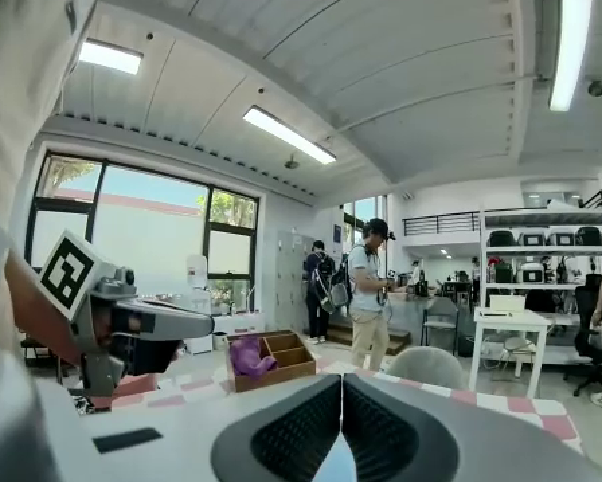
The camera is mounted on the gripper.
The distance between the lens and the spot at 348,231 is 19 feet.
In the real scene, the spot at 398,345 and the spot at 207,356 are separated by 9 feet, point to point.
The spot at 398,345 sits 8 feet from the camera.
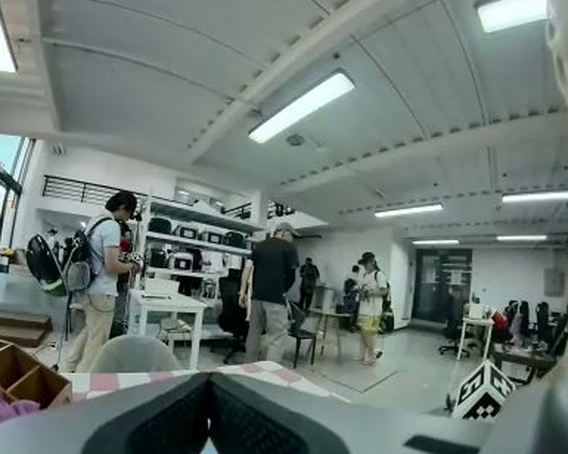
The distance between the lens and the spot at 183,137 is 10 feet.
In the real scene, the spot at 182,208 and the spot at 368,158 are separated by 9 feet, point to point.
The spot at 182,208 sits 9 feet from the camera.
